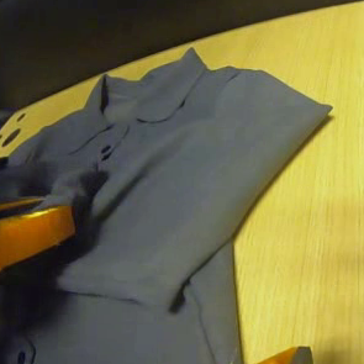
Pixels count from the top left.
Input: Between the shirt seen at x=176, y=178 and pixel x=173, y=156, how far is it (metres)?
Output: 0.03m
Input: What's the distance from my viewpoint to the shirt seen at x=176, y=178 (metres)?
Output: 0.33m
Input: Tell me how far into the scene pixel x=173, y=156 sits, measured from the camera. (Unit: metres)
Output: 0.36m
Input: How far back from the lens is pixel x=205, y=354 (metres)?
Output: 0.22m
Input: From this vantage point, how far off is pixel x=109, y=161 (metres)?
Output: 0.46m
Input: Say the depth of pixel x=144, y=41. (Unit: metres)
Output: 0.66m
Input: i need the depth for pixel x=102, y=110
(Unit: metres)
Output: 0.58m
Input: Estimate the true distance between pixel x=109, y=161 and pixel x=189, y=52. (Unit: metres)
Output: 0.20m
